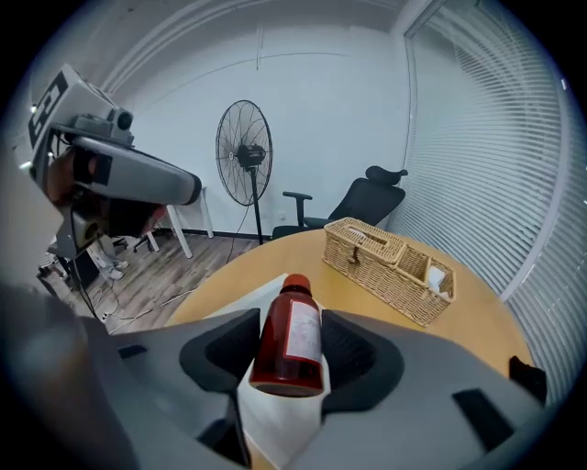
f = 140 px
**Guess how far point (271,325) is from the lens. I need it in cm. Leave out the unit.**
8.2

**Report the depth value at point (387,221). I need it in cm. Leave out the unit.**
114.8

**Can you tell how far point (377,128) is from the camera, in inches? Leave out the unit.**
34.7

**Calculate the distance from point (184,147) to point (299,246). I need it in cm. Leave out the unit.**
197.5

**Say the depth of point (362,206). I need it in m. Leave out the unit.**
0.900

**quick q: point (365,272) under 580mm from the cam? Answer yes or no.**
Yes

